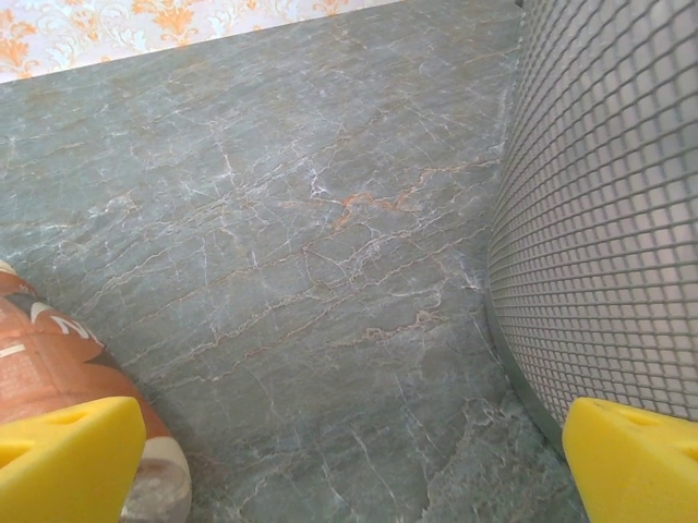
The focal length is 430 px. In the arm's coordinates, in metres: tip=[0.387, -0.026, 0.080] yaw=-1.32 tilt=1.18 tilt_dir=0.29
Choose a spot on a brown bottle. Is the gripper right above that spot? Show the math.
Brown bottle: pixel (55, 349)
Going straight down, the gripper lands at: (377, 490)
Gap right in the picture ≈ -0.092 m
Gap up in the picture ≈ 0.030 m
Picture right, in the arm's axes = (cos(yaw), sin(yaw)) = (cos(-1.32), sin(-1.32)) = (0.248, -0.969)
Picture up, in the arm's axes = (-sin(yaw), cos(yaw)) = (0.969, 0.248)
Move = gap right × picture right + gap up × picture up = -0.092 × (0.248, -0.969) + 0.030 × (0.969, 0.248) = (0.006, 0.097) m
New position = tip + move = (0.387, -0.026) + (0.006, 0.097) = (0.393, 0.071) m
Length of the move = √(0.006² + 0.097²) = 0.097 m
Lined up (within 0.02 m)? 0.097 ≥ 0.02, so no
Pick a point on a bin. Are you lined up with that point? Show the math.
Bin: pixel (611, 218)
Going straight down, the gripper lands at: (377, 490)
Gap right in the picture ≈ 0.059 m
Gap up in the picture ≈ 0.031 m
Picture right, in the arm's axes = (cos(yaw), sin(yaw)) = (cos(-1.32), sin(-1.32)) = (0.248, -0.969)
Picture up, in the arm's axes = (-sin(yaw), cos(yaw)) = (0.969, 0.248)
Move = gap right × picture right + gap up × picture up = 0.059 × (0.248, -0.969) + 0.031 × (0.969, 0.248) = (0.045, -0.049) m
New position = tip + move = (0.387, -0.026) + (0.045, -0.049) = (0.432, -0.075) m
Length of the move = √(0.045² + (-0.049)²) = 0.067 m
Lined up (within 0.02 m)? 0.067 ≥ 0.02, so no
